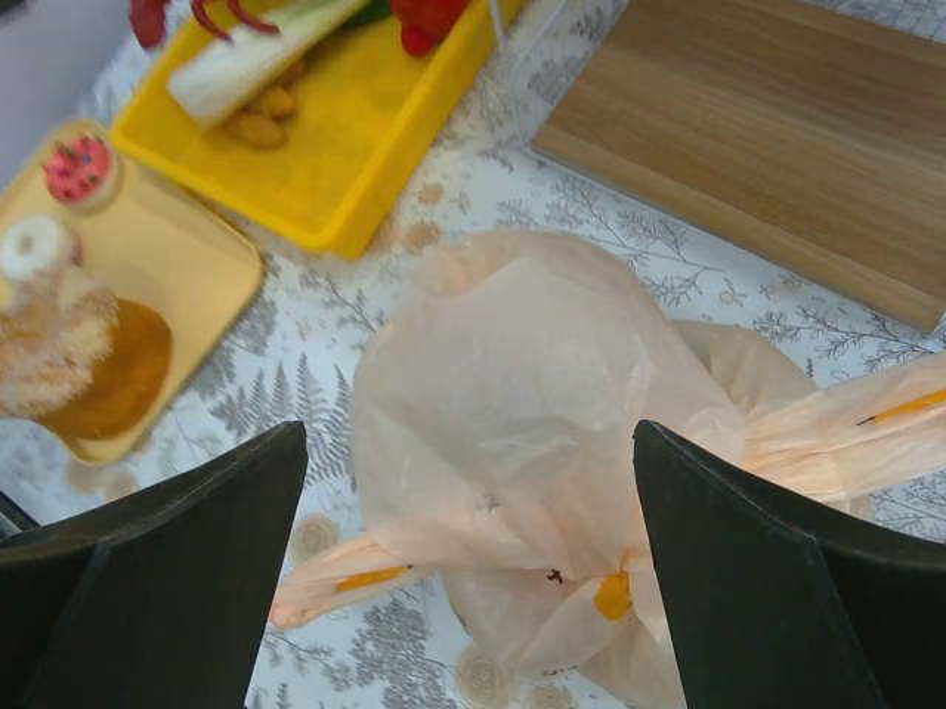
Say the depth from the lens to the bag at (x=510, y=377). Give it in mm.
approx. 214 mm

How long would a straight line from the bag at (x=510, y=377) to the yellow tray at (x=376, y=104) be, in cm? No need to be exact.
approx. 37 cm

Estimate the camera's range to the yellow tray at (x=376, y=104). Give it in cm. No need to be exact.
approx. 49 cm

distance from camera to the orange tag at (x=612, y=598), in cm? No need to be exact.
approx. 21 cm

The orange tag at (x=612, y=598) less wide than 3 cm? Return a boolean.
true

